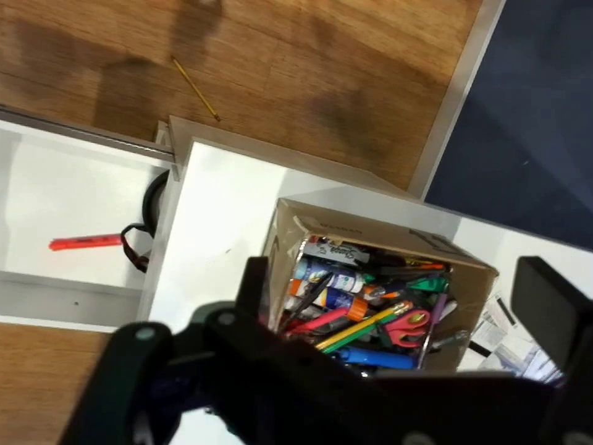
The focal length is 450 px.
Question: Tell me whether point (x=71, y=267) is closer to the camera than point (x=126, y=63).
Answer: yes

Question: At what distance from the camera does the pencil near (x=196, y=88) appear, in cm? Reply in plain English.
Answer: About 113.1 centimeters from the camera.

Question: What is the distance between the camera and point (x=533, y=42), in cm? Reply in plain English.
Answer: It's roughly 105.9 centimeters from the lens.

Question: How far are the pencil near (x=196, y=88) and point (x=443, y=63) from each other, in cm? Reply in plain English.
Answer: Approximately 69.8 centimeters.

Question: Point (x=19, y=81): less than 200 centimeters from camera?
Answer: yes

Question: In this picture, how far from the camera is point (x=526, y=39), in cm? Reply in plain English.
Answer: Maybe 108.0 centimeters.

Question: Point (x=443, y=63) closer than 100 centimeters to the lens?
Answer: no

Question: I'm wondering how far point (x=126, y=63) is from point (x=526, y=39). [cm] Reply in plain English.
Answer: They're about 95.1 centimeters apart.

